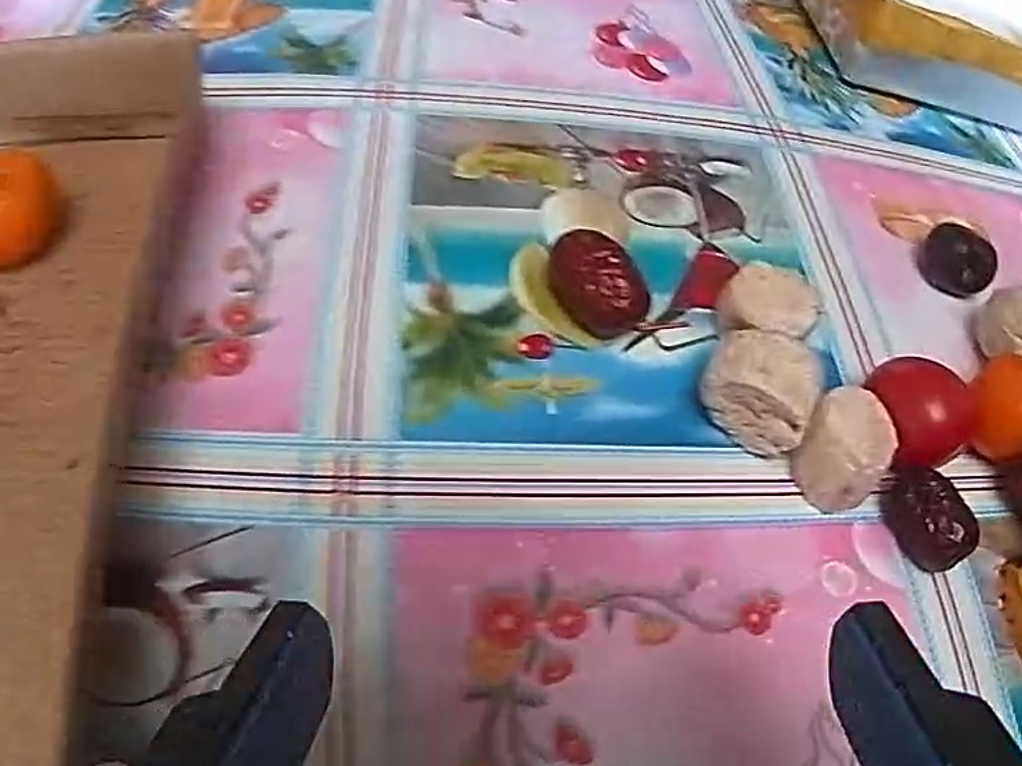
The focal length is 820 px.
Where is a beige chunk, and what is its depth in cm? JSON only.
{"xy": [760, 381], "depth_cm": 18.9}
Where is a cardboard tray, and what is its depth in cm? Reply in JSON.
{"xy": [887, 44], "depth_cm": 31.6}
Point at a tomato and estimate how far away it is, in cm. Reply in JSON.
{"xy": [931, 405], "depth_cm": 19.6}
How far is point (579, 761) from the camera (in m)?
0.15
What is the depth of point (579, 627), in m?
0.17
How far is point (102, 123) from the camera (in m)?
0.22
